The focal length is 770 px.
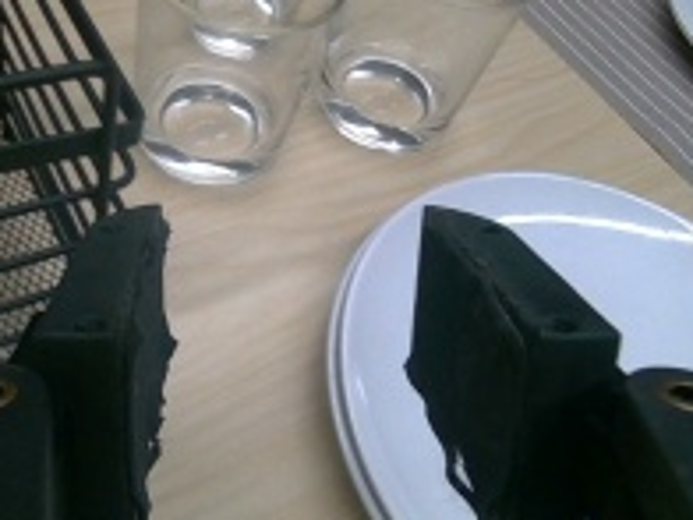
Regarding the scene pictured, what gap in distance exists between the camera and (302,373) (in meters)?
0.27

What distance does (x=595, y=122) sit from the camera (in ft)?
1.34

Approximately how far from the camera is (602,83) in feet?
1.42

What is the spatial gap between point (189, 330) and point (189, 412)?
3.1 cm

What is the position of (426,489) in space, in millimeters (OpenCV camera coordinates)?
(23, 71, 245)

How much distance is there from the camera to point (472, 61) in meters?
0.32

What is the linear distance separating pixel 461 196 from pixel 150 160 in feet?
0.42

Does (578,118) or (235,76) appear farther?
(578,118)

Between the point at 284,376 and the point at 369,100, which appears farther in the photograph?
the point at 369,100

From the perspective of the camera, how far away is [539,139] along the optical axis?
38.7 cm

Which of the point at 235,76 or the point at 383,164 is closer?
the point at 235,76

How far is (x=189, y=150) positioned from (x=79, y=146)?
15.8 centimetres

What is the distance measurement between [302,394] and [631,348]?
0.14m

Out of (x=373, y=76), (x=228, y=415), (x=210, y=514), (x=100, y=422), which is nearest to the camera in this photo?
(x=100, y=422)

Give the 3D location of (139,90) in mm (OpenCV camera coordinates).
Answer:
(-80, -65, 285)

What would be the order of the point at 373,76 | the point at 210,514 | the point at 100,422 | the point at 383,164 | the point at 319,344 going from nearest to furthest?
the point at 100,422
the point at 210,514
the point at 319,344
the point at 373,76
the point at 383,164

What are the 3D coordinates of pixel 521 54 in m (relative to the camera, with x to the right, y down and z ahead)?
(0.092, -0.111, 0.427)

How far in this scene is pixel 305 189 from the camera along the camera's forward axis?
323 mm

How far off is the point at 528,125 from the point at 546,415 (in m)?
0.33

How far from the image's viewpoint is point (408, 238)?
29.7cm

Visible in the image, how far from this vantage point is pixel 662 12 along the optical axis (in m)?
0.49

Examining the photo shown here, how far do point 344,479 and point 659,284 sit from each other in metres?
0.16

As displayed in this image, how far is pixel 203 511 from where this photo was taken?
23.3 centimetres
